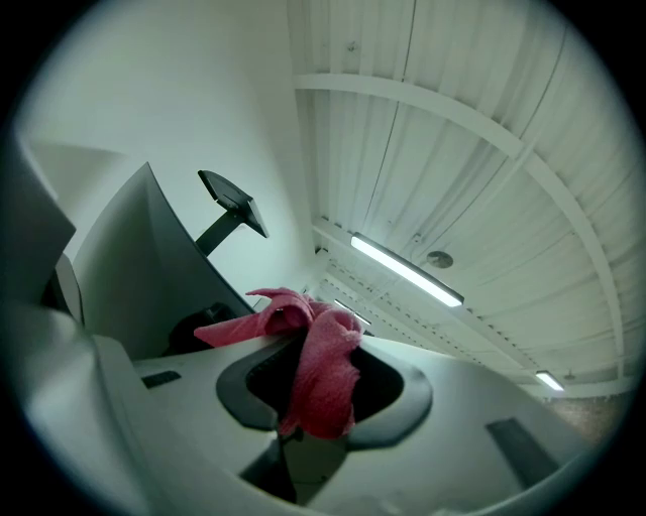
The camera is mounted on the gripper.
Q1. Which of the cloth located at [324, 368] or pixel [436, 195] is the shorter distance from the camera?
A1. The cloth located at [324, 368]

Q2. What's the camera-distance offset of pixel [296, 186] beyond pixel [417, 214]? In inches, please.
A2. 11.9 inches

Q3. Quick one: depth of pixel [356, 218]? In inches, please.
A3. 68.4 inches

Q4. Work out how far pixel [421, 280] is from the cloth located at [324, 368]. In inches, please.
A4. 53.6 inches

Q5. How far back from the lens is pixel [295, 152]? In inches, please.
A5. 46.5 inches

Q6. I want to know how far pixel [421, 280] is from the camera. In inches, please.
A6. 45.4 inches

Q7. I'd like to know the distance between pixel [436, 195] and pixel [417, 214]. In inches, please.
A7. 10.1 inches

